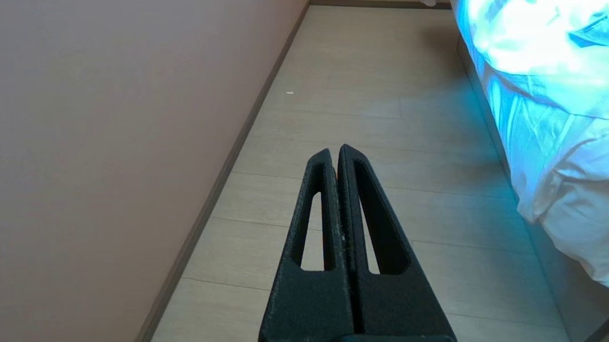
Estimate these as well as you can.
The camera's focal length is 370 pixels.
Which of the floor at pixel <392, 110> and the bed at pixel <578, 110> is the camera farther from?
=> That's the floor.
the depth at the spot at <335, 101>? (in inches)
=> Roughly 60.3 in.
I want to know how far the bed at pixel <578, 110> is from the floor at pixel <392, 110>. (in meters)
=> It comes to 1.011 m.
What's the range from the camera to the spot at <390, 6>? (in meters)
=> Maybe 2.476 m.
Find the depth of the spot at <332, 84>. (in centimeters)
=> Looks like 164.5 cm.
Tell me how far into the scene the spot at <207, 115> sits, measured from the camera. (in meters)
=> The camera is 0.994 m from the spot at <207, 115>.
